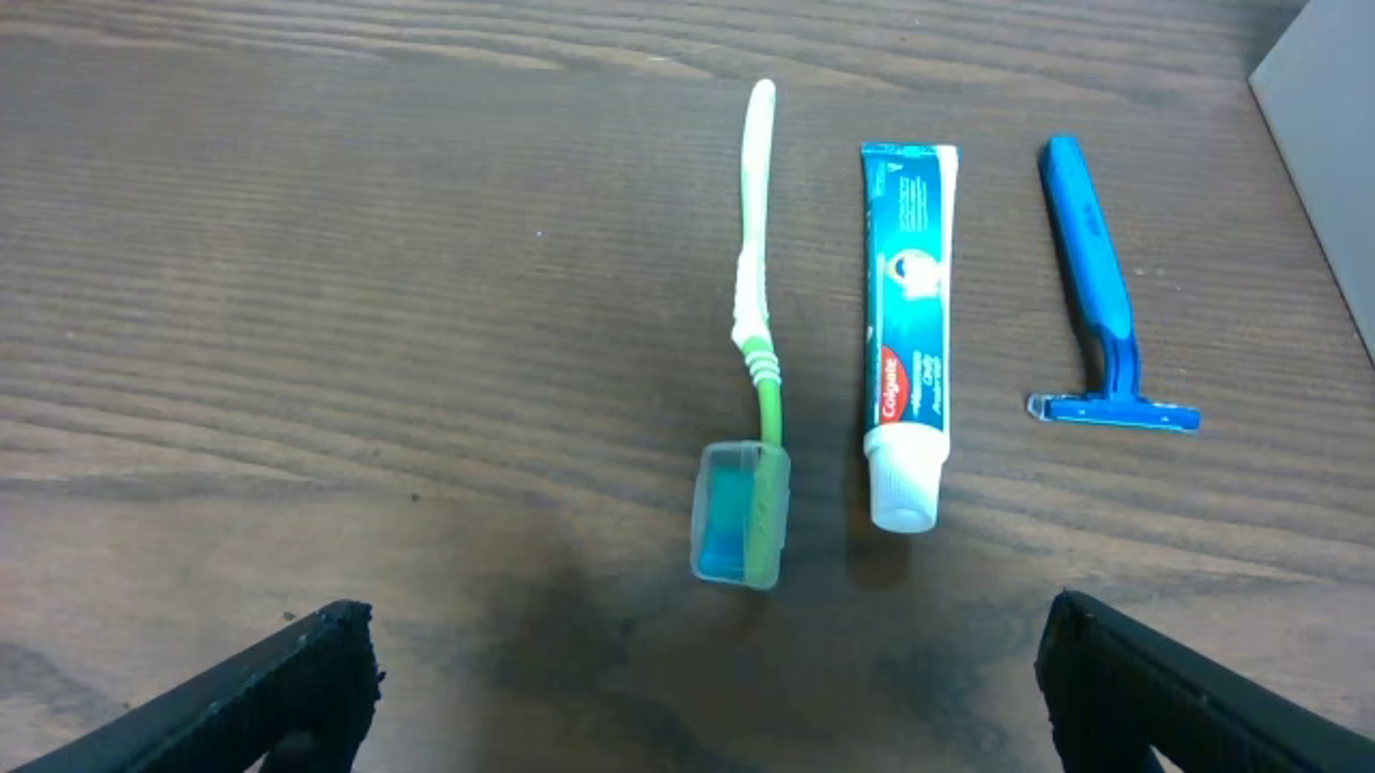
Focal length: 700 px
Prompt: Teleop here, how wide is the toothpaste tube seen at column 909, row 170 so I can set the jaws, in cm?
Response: Approx. 2.2 centimeters

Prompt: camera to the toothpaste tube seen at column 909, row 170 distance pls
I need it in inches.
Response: Approx. 9.2 inches

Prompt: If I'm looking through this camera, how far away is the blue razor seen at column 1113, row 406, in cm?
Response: Approx. 19.3 centimeters

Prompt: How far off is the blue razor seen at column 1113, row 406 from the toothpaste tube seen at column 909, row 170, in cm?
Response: Approx. 9.8 centimeters

